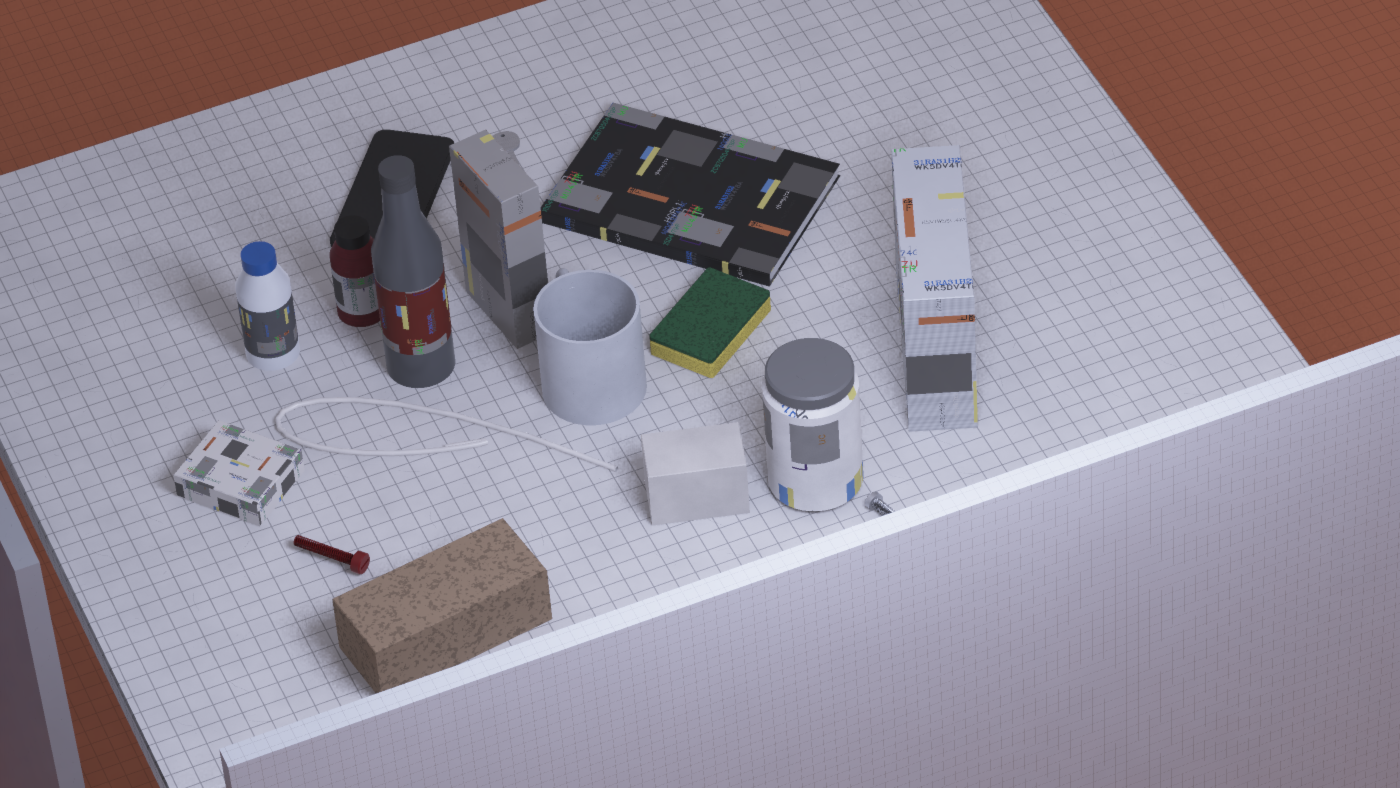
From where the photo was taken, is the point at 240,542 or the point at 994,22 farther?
the point at 994,22

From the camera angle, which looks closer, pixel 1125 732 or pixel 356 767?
pixel 356 767

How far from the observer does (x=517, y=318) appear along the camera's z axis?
4.763 metres

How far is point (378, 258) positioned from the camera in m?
4.670

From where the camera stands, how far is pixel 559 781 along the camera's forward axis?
4.191 meters

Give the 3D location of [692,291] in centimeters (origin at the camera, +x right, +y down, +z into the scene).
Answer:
(-0.7, -8.9, 479.2)

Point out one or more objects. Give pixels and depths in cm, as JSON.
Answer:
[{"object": "bolt", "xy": [345, 557], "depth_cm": 460.4}, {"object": "key", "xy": [508, 142], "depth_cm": 497.4}]

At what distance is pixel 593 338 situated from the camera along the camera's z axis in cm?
476.6

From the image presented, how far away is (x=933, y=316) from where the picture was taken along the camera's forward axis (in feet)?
15.075

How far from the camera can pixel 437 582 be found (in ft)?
14.805

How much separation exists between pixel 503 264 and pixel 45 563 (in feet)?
3.694

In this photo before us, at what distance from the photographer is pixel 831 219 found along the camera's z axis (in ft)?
16.021

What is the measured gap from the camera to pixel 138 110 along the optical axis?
6.181 meters

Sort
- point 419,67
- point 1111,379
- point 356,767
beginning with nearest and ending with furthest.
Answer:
point 356,767
point 1111,379
point 419,67

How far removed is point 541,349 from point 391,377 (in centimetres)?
15.8

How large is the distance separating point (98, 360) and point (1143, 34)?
1751 mm

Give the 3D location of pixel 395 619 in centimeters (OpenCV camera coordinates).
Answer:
(-24.8, 18.3, 448.6)

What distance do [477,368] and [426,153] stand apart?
0.275 m
